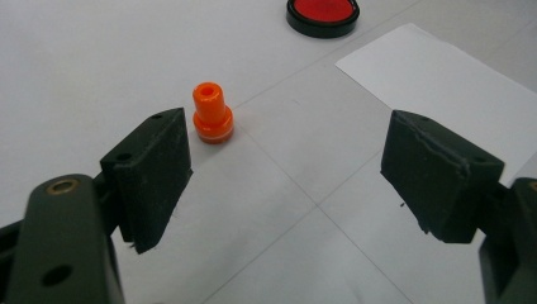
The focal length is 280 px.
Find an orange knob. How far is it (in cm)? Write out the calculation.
Pixel: (213, 115)
Edges: (212, 82), (212, 143)
Size in pixels = 143 − 82 = 61 px
True size ≈ 3.9 cm
Depth = focal length × true size / size in pixels = 280 × 3.9 / 61 = 17.9 cm
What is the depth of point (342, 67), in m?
0.229
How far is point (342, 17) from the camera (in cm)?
24.9
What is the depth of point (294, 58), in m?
0.233
